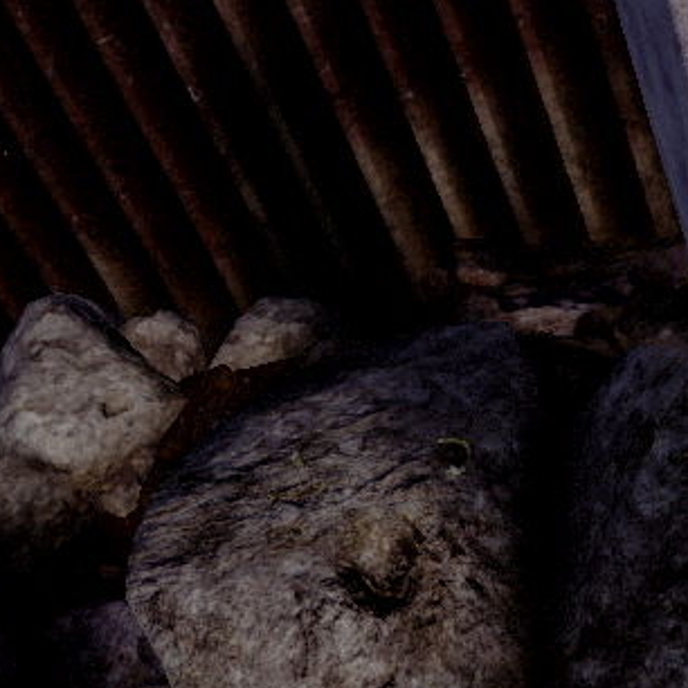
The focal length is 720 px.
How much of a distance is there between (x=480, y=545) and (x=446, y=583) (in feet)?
0.82

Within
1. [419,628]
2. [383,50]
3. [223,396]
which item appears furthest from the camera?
[383,50]

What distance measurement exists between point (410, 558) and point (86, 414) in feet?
8.56

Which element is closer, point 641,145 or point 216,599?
point 216,599

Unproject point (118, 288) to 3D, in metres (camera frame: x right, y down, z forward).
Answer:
(-1.86, -0.47, 6.73)

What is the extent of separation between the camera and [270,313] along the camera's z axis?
17.3ft

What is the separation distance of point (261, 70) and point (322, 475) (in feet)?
12.2

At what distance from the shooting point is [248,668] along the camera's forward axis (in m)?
2.43

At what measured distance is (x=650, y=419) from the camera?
259 cm

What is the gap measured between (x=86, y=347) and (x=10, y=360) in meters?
0.47

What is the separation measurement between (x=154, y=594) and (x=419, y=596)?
912 millimetres

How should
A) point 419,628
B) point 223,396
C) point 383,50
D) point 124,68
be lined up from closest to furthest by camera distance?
point 419,628 < point 223,396 < point 383,50 < point 124,68

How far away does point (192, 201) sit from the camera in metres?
6.24

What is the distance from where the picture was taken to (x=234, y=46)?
223 inches

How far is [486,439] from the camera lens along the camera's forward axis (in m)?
3.17

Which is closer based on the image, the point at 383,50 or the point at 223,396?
the point at 223,396

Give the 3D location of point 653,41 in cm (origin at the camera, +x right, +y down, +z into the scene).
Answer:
(49, -48, 107)

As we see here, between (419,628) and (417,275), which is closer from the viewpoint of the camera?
(419,628)

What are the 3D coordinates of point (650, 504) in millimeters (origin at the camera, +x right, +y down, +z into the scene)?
(1095, 576, 2394)

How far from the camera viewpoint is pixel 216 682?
98.6 inches

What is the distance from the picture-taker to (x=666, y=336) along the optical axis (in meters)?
4.02

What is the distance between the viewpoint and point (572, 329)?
14.2 feet

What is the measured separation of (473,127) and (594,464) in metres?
3.38
